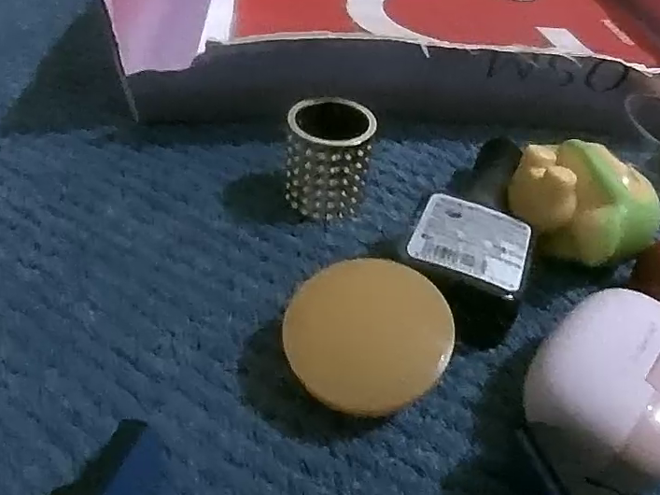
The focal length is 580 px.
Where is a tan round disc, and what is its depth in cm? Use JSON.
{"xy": [369, 334], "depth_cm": 12.5}
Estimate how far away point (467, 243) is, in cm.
14.3
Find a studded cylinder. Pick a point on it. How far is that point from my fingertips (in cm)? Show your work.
Where the fingertips would meet: at (326, 431), depth ≈ 13.1 cm
Studded cylinder: at (331, 157), depth ≈ 15.5 cm
Forward = object depth - fingertip depth = 15.5 - 13.1 = 2.4 cm
Right of the fingertips ≈ 0.1 cm
Down from the fingertips ≈ -6.9 cm
Distance = sqrt(forward^2 + right^2 + down^2) = sqrt(2.4^2 + 0.1^2 + (-6.9)^2) = 7.3 cm
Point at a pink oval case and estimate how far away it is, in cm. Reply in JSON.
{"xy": [625, 395], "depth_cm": 10.8}
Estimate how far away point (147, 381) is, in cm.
13.3
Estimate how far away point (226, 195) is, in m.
0.180
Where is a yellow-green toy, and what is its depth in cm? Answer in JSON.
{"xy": [588, 199], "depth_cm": 14.5}
